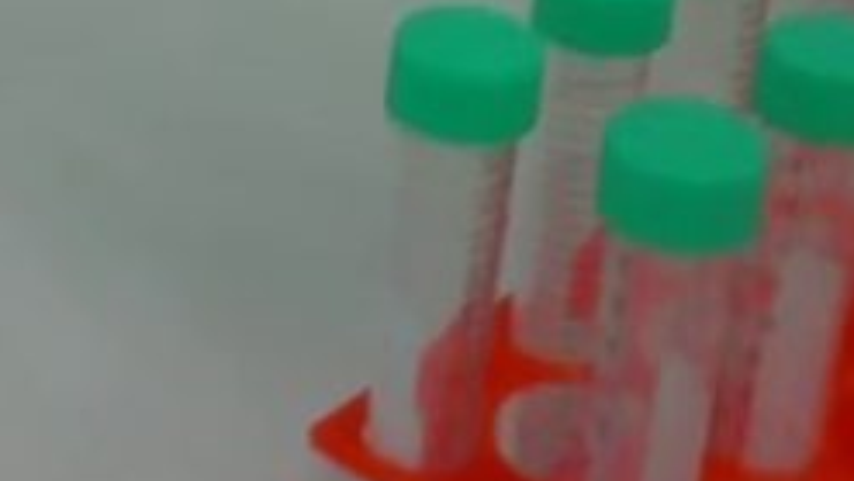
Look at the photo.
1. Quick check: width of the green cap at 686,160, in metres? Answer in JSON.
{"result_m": 0.020}
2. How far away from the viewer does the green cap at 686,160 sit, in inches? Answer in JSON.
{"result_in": 10.1}
